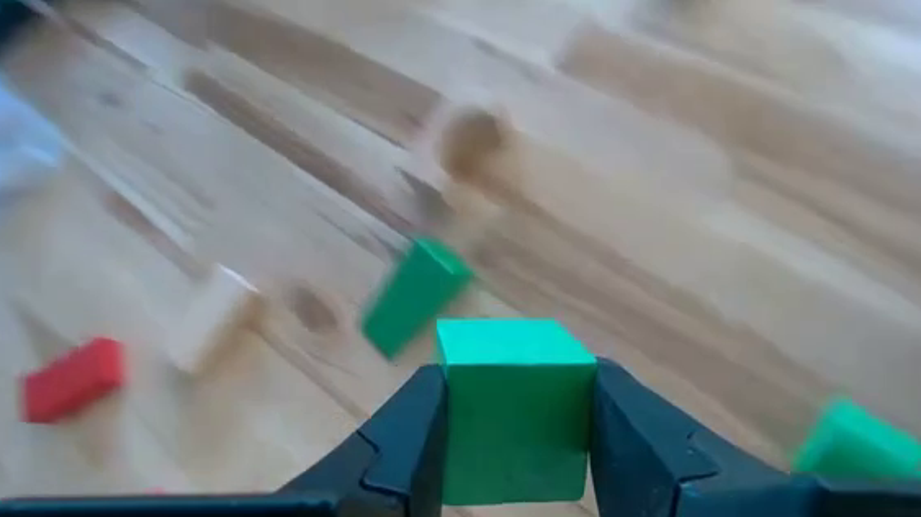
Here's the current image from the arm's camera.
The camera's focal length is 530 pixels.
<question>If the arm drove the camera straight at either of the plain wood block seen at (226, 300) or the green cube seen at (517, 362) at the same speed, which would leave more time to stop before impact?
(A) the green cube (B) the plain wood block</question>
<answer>(B)</answer>
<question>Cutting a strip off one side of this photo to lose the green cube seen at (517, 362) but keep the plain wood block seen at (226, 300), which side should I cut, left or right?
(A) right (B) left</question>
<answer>(A)</answer>
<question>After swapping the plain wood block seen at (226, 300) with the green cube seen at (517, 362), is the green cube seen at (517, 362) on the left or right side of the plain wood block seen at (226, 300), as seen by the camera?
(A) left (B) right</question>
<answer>(A)</answer>
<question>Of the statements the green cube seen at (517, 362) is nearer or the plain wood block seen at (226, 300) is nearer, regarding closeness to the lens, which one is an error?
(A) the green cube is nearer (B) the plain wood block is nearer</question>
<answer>(B)</answer>
